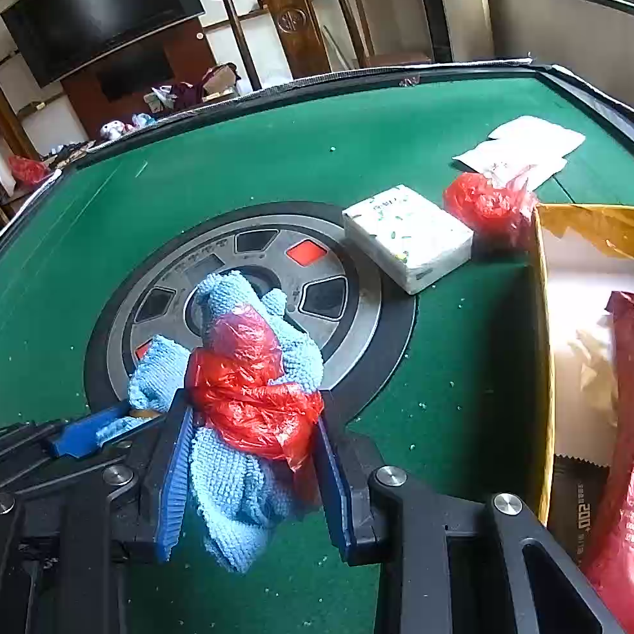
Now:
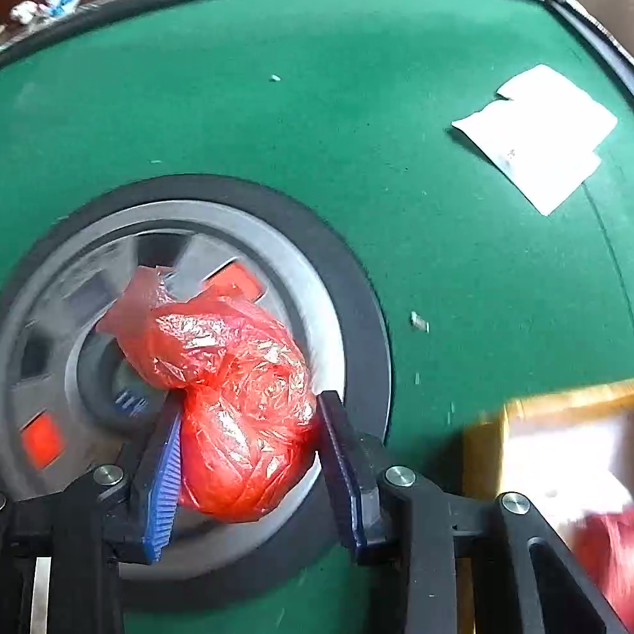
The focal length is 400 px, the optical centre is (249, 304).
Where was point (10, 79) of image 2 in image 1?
[125, 161]
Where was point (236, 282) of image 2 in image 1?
[309, 250]
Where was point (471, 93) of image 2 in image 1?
[469, 140]
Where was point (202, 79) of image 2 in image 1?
[280, 153]
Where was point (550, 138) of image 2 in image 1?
[527, 156]
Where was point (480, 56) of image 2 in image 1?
[478, 117]
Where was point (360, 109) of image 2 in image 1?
[389, 159]
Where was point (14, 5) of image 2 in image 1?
[104, 123]
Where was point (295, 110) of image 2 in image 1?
[344, 164]
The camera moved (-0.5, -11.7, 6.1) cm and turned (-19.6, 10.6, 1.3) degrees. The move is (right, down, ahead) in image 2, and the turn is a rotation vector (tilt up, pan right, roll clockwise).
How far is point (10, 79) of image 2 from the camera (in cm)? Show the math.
Match in image 1: (125, 161)
Lens distortion: too large to triangulate
Depth by eye ≈ 36.1 cm
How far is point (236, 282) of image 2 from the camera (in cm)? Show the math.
Match in image 1: (309, 250)
Lens distortion: small
Without the rotation = (309, 250) rotated by (19.6, -10.6, -1.3) degrees = (233, 98)
Disparity in y = 98 − 282 = -184 px
Pixels from centre = 98 − 304 = -206 px
Depth = (focal length × move down − pixels from centre × move ahead) ÷ disparity = (400 × (-11.7) − (-206) × 6.1) ÷ (-184) = (-4680 − (-1256.6)) ÷ (-184) = -3423.4 ÷ (-184) = 18.6 cm
